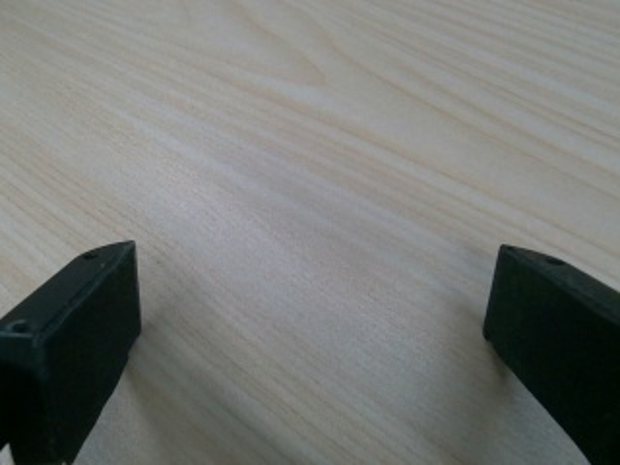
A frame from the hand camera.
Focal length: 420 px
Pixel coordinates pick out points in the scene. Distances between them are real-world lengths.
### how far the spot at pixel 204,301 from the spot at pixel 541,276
~7.2 cm

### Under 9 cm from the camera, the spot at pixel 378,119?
no

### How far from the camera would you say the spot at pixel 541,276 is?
~7.6 cm

